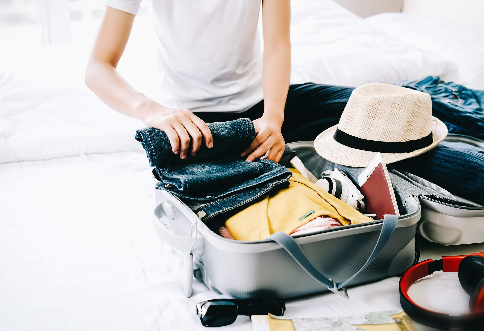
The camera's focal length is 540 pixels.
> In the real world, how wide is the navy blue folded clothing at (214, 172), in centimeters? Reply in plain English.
Side to side, the width of the navy blue folded clothing at (214, 172) is about 27.1 cm.
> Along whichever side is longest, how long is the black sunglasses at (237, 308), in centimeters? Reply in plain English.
In real life, the black sunglasses at (237, 308) is about 14.2 cm long.
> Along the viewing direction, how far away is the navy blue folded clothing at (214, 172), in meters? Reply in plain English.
Seen from the camera, the navy blue folded clothing at (214, 172) lies at a depth of 1.042 m.
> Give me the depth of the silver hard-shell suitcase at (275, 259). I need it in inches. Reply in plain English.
Along the camera's viewing axis, the silver hard-shell suitcase at (275, 259) is 34.3 in out.
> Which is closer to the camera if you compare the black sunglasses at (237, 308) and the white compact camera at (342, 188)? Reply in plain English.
For the black sunglasses at (237, 308) versus the white compact camera at (342, 188), closer to the camera is the black sunglasses.
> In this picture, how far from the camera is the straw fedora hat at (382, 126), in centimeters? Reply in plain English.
The camera is separated from the straw fedora hat at (382, 126) by 114.0 cm.
